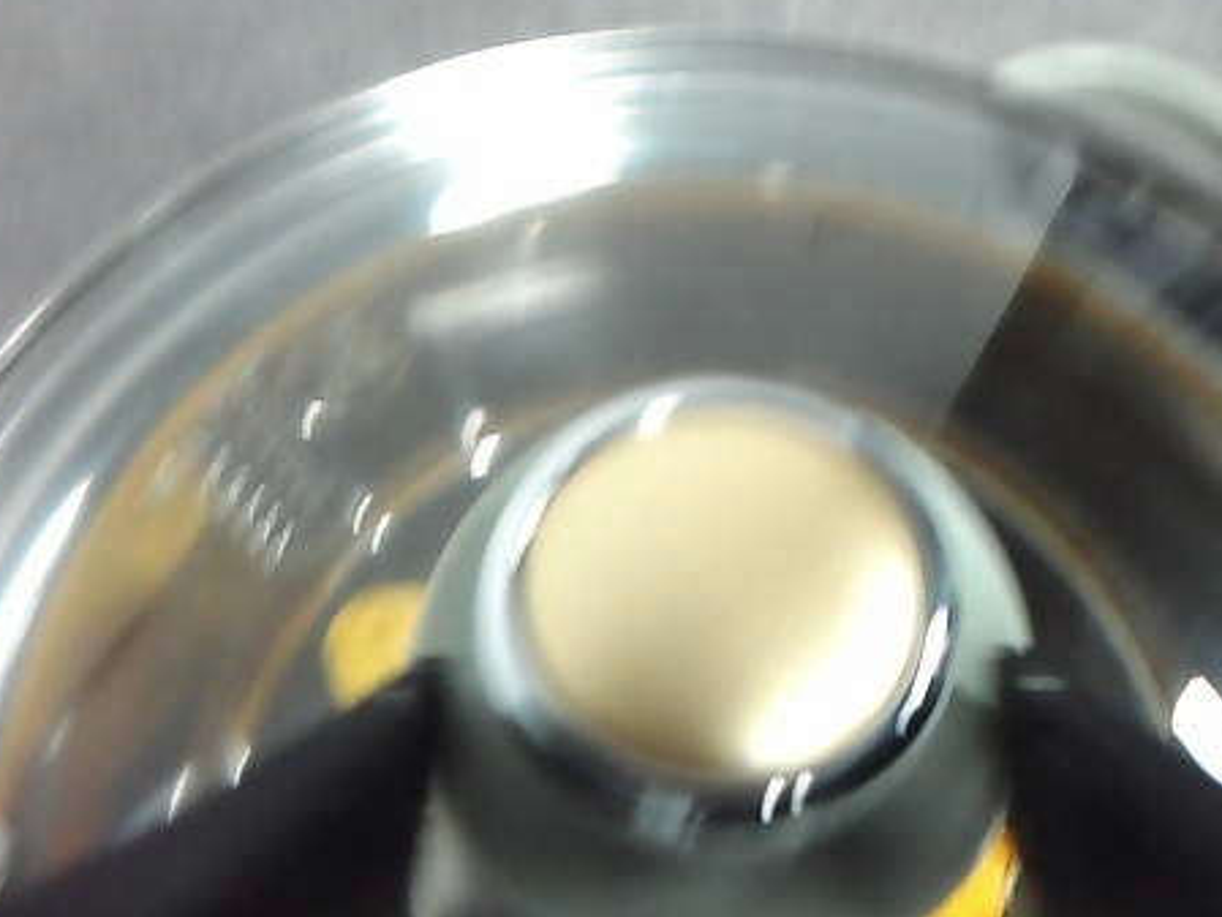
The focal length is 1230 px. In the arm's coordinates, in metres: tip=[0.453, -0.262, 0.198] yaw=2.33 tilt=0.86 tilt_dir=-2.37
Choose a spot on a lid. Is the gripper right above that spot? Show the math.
Lid: pixel (159, 548)
Spot straight below the gripper: (719, 691)
Gap right in the picture: about -0.088 m
Gap up in the picture: about 0.039 m
Picture right, in the arm's axes = (cos(yaw), sin(yaw)) = (cos(2.33), sin(2.33)) = (-0.688, 0.725)
Picture up, in the arm's axes = (-sin(yaw), cos(yaw)) = (-0.725, -0.688)
Move = gap right * picture right + gap up * picture up = -0.088 * (-0.688, 0.725) + 0.039 * (-0.725, -0.688) = (0.032, -0.091) m
Goal = tip + move = (0.453, -0.262) + (0.032, -0.091) = (0.485, -0.353) m
Distance to move = sqrt(0.032^2 + (-0.091)^2) = 0.096 m
Lined up (within 0.02 m)? 0.096 >= 0.02, so no
